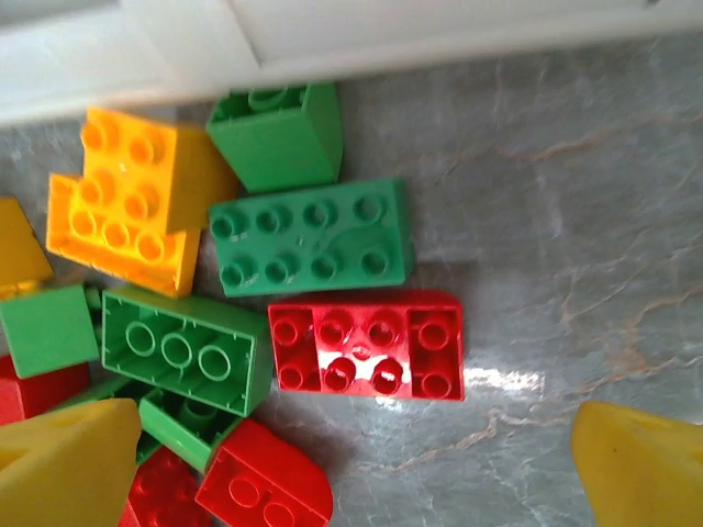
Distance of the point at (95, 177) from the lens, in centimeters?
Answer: 12.6 cm
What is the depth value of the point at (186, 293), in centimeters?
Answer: 16.6 cm
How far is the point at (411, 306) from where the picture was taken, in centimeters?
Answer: 13.0 cm
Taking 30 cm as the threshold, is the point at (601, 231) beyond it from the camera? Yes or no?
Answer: no
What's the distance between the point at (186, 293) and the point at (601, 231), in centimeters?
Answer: 14.6 cm
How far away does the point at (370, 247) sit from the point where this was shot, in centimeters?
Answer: 12.5 cm
